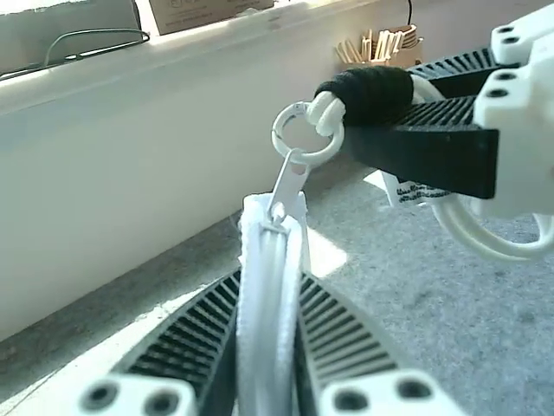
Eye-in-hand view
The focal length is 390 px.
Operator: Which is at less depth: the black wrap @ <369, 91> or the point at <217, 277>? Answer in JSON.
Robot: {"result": "black wrap @ <369, 91>"}
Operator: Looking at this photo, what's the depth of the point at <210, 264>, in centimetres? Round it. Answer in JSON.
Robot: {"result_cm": 50}
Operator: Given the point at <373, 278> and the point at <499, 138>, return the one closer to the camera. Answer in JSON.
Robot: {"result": "point at <499, 138>"}
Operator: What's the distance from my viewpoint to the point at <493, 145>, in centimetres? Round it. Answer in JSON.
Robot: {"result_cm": 11}
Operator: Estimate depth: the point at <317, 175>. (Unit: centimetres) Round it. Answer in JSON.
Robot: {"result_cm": 65}
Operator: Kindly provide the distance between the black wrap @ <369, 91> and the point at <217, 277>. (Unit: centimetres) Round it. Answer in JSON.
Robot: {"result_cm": 36}
